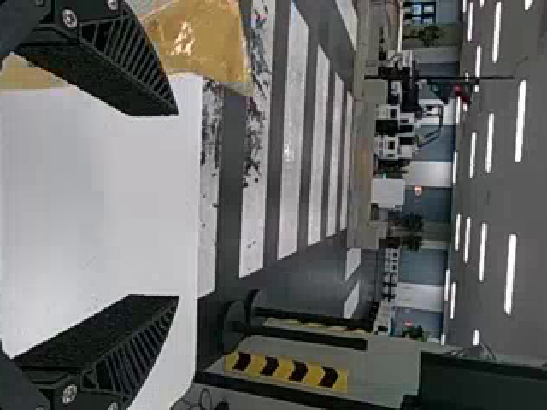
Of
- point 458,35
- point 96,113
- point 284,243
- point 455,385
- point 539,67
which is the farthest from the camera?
point 458,35

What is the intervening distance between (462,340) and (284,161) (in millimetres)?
8776

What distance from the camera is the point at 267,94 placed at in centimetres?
282.5

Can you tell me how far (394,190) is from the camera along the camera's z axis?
8.580m

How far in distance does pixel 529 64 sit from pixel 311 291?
4724 millimetres

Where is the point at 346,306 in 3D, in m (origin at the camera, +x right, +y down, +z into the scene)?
(1.377, 1.918, 6.902)

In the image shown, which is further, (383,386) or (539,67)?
(539,67)

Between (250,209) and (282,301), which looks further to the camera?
(282,301)

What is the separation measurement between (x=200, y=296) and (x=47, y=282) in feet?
5.838

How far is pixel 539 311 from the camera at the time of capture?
13.930 feet

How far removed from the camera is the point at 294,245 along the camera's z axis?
3.668 meters

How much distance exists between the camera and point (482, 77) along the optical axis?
5.737 m

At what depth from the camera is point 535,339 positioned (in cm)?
431.8

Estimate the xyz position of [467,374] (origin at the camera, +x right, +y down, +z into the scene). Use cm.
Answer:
(73.4, 64.6, 133.6)

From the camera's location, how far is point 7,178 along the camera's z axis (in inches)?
14.23

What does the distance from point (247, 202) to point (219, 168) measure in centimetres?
44.9

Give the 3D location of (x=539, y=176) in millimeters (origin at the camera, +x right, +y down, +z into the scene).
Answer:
(3479, -370, 4526)

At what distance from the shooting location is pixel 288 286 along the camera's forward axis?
3556 millimetres

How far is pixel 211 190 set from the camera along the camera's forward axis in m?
2.152

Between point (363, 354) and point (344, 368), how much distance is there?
0.244 metres

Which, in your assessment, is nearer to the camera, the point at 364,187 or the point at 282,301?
the point at 282,301

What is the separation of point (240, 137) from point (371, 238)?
473.7 centimetres

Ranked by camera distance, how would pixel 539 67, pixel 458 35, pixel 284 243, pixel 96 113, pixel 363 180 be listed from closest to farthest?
pixel 96 113 < pixel 284 243 < pixel 539 67 < pixel 363 180 < pixel 458 35
